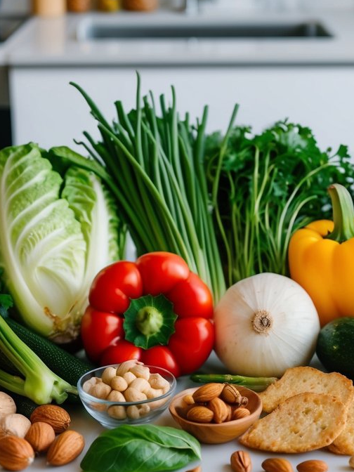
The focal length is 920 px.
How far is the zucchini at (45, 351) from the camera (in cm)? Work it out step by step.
Edge pixels: (7, 322), (90, 370)
Real size ≈ 11.4 cm
Size in the image = √((90 - 7)² + (370 - 322)²) = 96 px
Depth = focal length × real size / size in the image = 920 × 11.4 / 96 = 109.2 cm
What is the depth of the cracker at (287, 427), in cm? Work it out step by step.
Edge pixels: (242, 436), (347, 413)
Real size ≈ 11.5 cm
Size in the image = √((347 - 242)² + (436 - 413)²) = 107 px
Depth = focal length × real size / size in the image = 920 × 11.5 / 107 = 98.9 cm
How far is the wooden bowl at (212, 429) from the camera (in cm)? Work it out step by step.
Edge pixels: (169, 413), (261, 410)
Real size ≈ 9.8 cm
Size in the image = √((261 - 169)² + (413 - 410)²) = 92 px
Depth = focal length × real size / size in the image = 920 × 9.8 / 92 = 98.0 cm
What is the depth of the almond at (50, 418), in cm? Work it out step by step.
Edge pixels: (33, 411), (69, 427)
Real size ≈ 4.3 cm
Size in the image = √((69 - 33)² + (427 - 411)²) = 39 px
Depth = focal length × real size / size in the image = 920 × 4.3 / 39 = 101.4 cm
